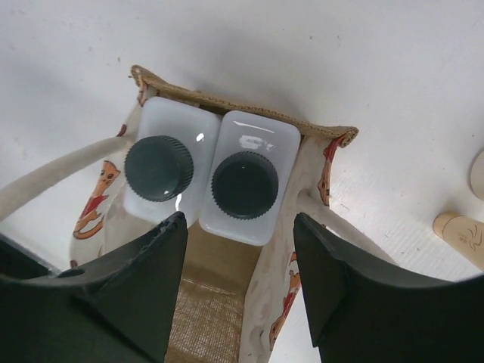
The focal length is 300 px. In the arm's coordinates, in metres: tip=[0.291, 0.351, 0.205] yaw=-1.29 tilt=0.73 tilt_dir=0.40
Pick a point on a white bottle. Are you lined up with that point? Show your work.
White bottle: at (169, 160)
Where the gripper would land if it went straight down: (241, 215)
Offset right in the picture ≈ -0.038 m
Offset up in the picture ≈ 0.029 m
Picture right, in the arm's axes = (cos(yaw), sin(yaw)) = (cos(-1.29), sin(-1.29)) = (0.277, -0.961)
Picture up, in the arm's axes = (-sin(yaw), cos(yaw)) = (0.961, 0.277)
Move = offset right × picture right + offset up × picture up = -0.038 × (0.277, -0.961) + 0.029 × (0.961, 0.277) = (0.017, 0.045) m
New position = tip + move = (0.291, 0.351) + (0.017, 0.045) = (0.308, 0.396) m
Distance to move = √(0.017² + 0.045²) = 0.048 m
Lined up (within 0.02 m)? 0.048 ≥ 0.02, so no
